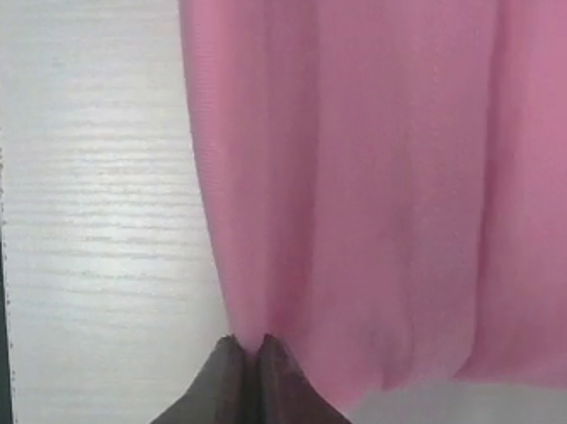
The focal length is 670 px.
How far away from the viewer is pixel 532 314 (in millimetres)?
189

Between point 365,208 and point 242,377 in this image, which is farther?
point 365,208

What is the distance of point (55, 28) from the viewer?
209 mm

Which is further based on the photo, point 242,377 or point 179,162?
point 179,162

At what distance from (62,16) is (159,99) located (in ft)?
0.132

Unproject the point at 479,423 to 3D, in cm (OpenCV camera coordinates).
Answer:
(6.1, 6.6, 20.3)

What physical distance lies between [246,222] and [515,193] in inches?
3.03

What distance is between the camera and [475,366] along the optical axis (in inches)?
7.74

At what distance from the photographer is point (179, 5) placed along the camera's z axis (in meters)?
0.200

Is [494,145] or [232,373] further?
[494,145]

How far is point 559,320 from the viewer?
18.8 cm

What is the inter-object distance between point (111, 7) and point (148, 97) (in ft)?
0.097

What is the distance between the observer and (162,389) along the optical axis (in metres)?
0.212

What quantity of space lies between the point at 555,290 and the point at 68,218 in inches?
5.92

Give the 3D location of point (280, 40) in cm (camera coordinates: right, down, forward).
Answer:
(-0.1, -4.7, 18.7)

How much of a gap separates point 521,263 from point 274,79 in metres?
0.087

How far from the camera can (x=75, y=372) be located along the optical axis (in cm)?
21.5

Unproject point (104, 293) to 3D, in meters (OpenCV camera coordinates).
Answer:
(-0.059, 0.027, 0.212)

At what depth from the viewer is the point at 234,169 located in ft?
0.633

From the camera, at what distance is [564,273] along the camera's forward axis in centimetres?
18.7

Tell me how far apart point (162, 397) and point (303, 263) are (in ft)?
0.224
